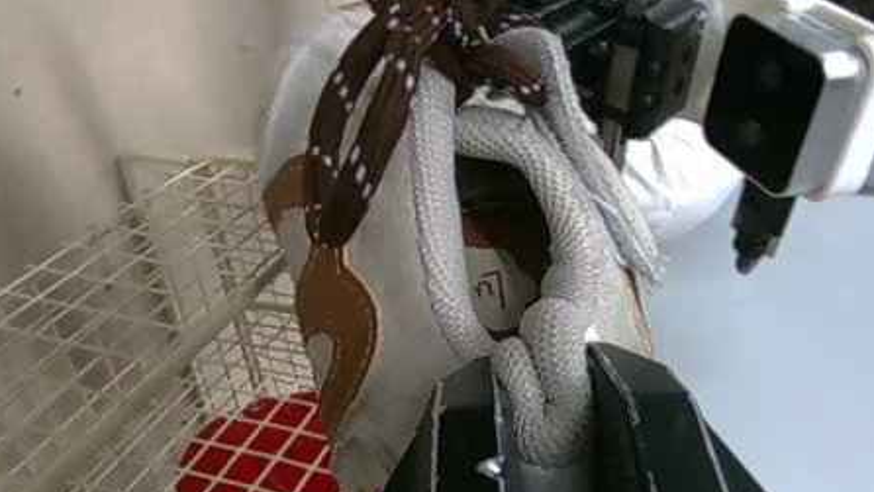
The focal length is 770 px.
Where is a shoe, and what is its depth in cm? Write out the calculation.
Pixel: (502, 246)
Endpoints: (309, 352), (659, 260)
Span in pixels = sqrt((659 - 309)^2 + (352 - 260)^2) = 362 px
True span ≈ 5.6 cm
Distance = focal length * true span / span in pixels = 770 * 5.6 / 362 = 11.9 cm
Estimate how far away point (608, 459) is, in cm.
8.1
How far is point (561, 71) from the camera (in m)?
0.116
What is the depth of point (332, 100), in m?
0.119
